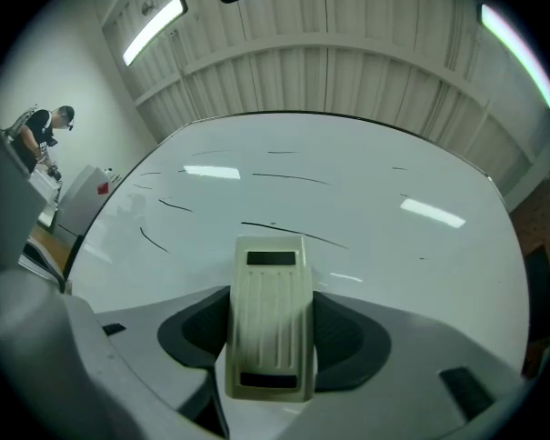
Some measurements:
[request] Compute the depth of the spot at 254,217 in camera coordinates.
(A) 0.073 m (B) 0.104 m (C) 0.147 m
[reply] C
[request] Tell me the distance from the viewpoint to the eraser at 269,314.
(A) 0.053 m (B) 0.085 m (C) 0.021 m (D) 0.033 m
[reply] B
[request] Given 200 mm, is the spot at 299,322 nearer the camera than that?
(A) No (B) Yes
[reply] B
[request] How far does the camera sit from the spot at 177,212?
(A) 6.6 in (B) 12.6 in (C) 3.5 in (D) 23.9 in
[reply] A
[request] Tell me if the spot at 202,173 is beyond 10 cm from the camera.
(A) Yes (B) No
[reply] A
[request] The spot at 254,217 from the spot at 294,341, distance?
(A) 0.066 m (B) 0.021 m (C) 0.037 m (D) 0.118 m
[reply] D
